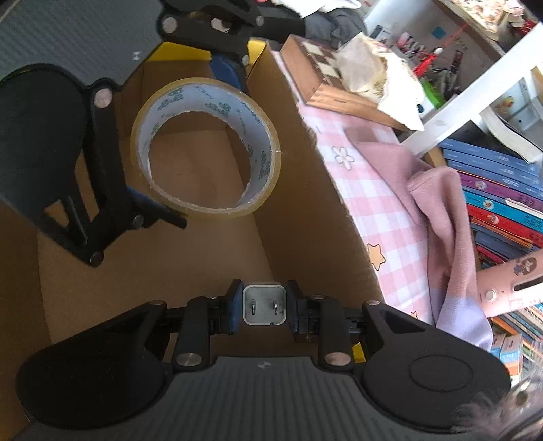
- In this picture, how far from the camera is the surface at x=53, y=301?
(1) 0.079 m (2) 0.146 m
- (2)
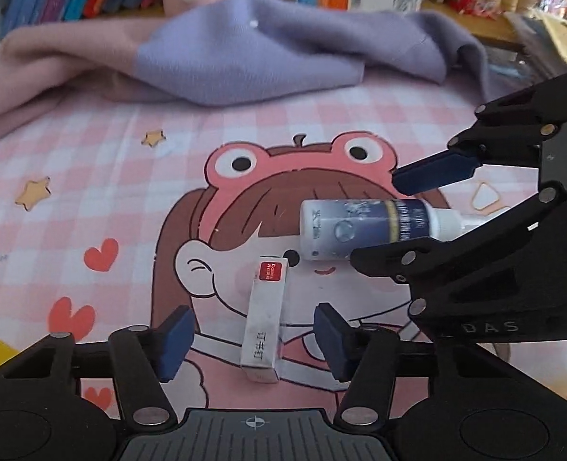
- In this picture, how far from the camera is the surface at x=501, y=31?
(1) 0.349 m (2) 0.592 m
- (1)
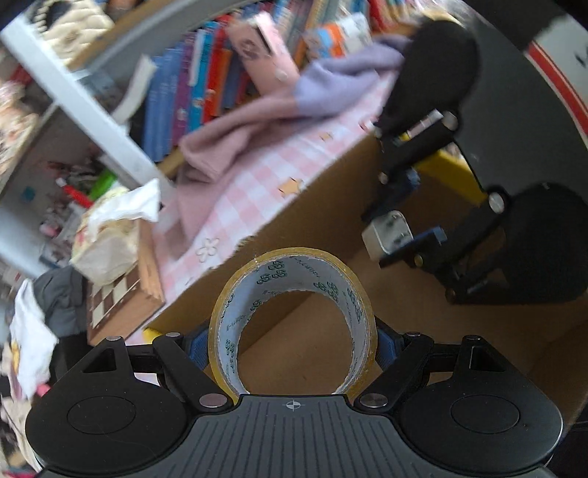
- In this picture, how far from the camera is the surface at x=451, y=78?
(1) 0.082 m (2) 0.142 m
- (1)
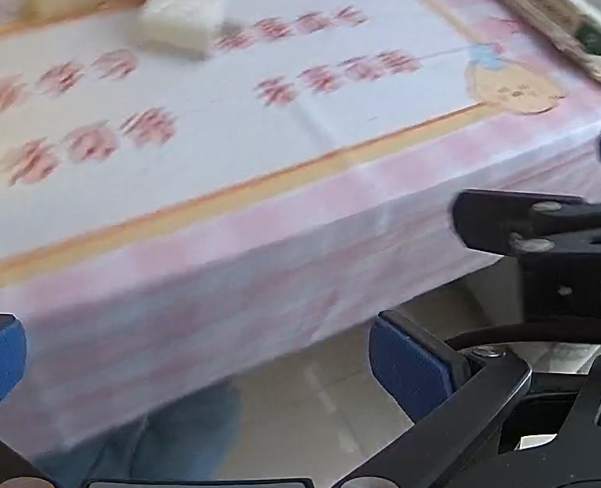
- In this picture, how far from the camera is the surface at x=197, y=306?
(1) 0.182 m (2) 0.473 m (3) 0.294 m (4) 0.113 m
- (3)
